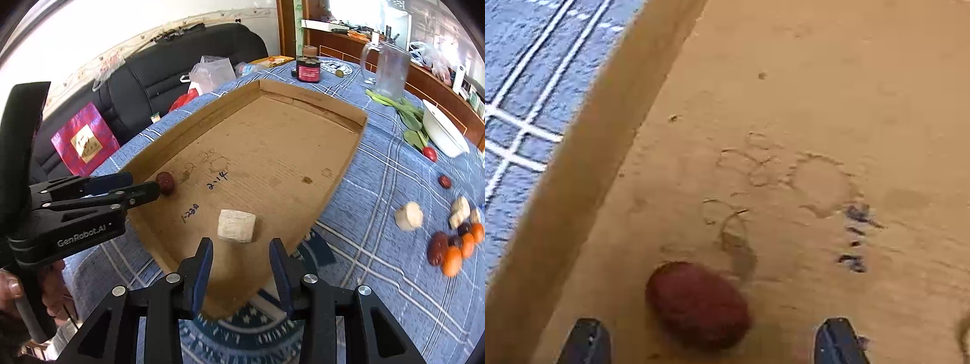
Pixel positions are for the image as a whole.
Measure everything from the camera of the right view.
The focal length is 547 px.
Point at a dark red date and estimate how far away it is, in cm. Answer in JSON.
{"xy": [697, 306], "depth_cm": 15.2}
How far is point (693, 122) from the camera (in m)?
0.212
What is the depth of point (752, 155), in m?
0.204
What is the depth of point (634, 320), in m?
0.163
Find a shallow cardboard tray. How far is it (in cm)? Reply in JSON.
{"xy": [582, 160], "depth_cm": 16.7}
